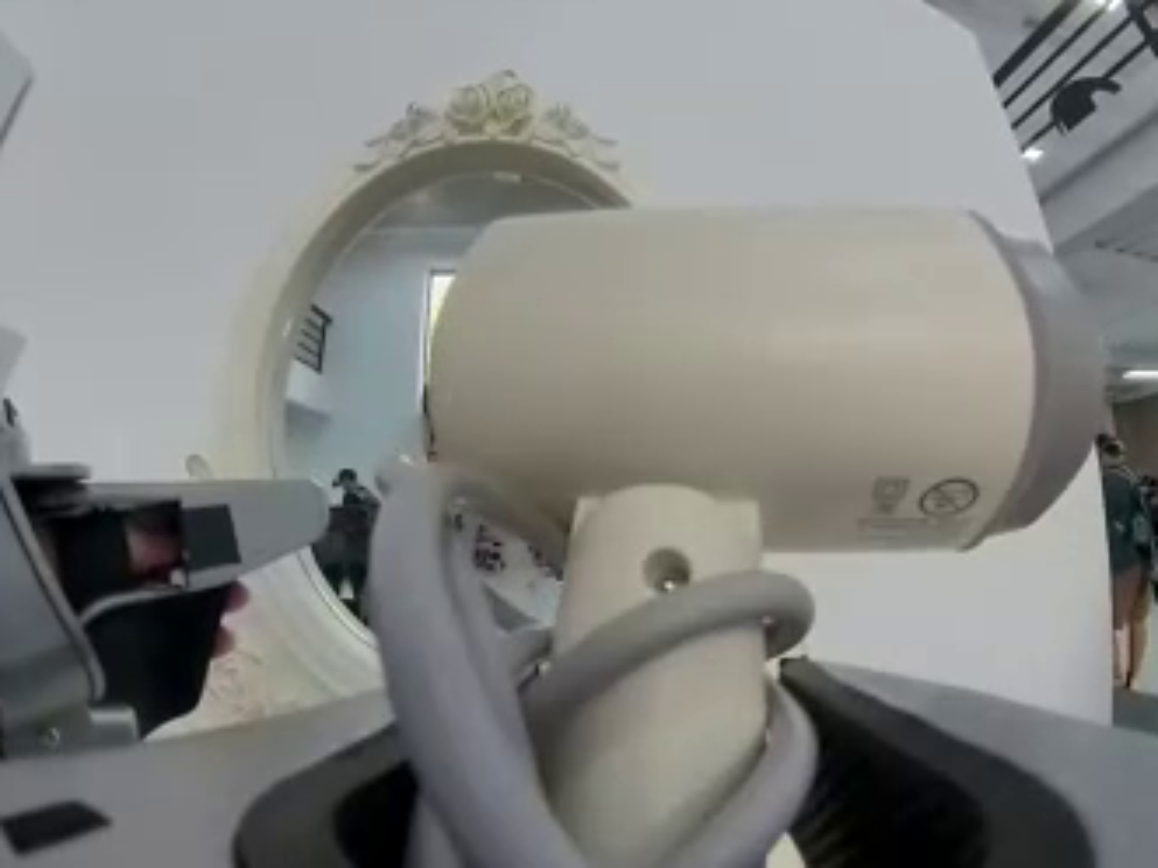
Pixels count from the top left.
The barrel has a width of 6.6 cm.
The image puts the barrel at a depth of 9.2 cm.
